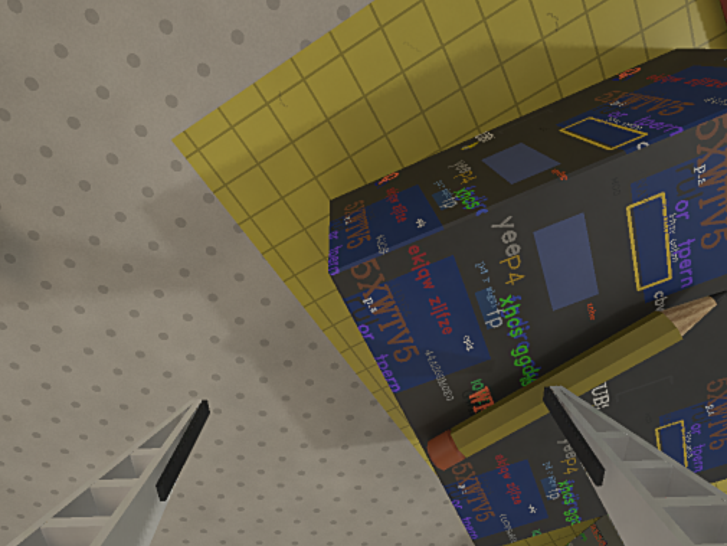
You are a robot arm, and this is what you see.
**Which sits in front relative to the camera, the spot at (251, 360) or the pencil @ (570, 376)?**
The pencil @ (570, 376) sits closer.

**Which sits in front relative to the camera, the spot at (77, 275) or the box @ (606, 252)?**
The box @ (606, 252) sits closer.

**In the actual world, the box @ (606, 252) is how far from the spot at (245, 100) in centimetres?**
Best guess: 12.4 centimetres.

